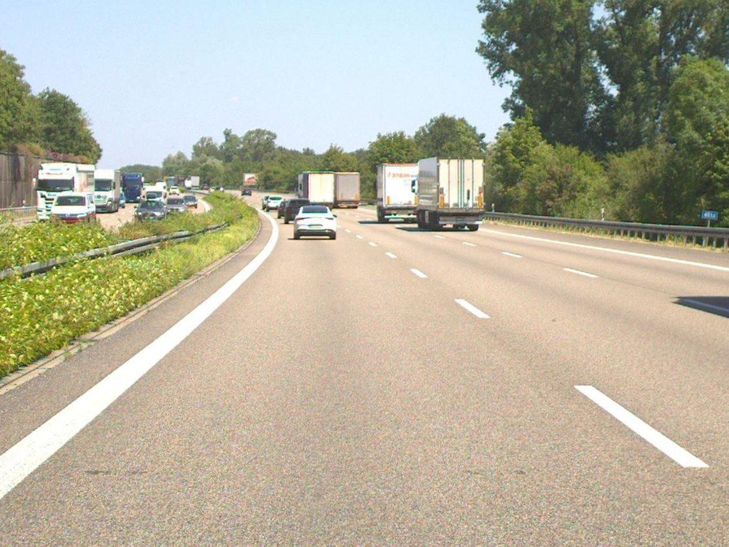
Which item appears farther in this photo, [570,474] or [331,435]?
[331,435]

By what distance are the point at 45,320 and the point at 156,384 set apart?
13.6 feet

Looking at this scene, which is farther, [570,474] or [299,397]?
[299,397]

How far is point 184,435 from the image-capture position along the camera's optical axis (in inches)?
596

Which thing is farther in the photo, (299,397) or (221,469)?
(299,397)

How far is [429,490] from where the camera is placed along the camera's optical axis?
12.2 metres

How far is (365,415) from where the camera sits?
54.1 feet

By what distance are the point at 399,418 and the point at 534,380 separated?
3.62 m

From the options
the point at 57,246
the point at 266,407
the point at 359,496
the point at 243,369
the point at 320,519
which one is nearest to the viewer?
the point at 320,519

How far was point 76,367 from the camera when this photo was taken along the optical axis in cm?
2112

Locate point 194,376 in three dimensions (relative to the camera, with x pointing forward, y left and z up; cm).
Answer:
(2026, 153, -92)

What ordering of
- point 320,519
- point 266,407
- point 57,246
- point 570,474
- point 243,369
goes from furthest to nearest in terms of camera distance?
point 57,246, point 243,369, point 266,407, point 570,474, point 320,519

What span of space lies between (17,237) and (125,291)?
8.43 feet

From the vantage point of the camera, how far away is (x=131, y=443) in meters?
14.5

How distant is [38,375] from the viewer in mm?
20734

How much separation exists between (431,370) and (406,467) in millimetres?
7900

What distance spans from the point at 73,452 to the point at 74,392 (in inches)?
175

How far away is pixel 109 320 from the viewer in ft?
90.0

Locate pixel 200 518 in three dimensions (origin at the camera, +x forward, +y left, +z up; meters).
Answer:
(11.06, 0.81, -1.20)

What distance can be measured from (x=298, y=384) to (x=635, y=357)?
5029 millimetres

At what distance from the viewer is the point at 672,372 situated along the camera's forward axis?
20.5 metres

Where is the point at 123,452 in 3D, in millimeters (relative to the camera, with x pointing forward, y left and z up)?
(13986, 1500, -1108)

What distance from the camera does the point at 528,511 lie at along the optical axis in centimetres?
1128
